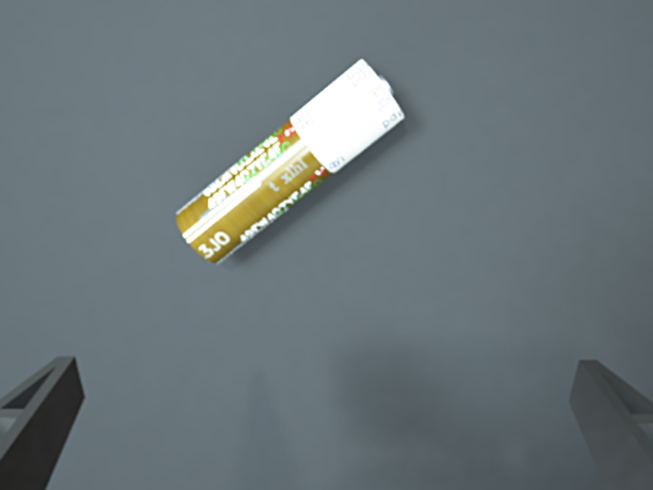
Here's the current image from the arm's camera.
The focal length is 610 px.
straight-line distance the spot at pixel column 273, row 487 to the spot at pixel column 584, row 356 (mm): 105
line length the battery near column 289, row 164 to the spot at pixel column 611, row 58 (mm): 88
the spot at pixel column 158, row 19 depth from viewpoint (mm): 170
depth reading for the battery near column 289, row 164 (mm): 156
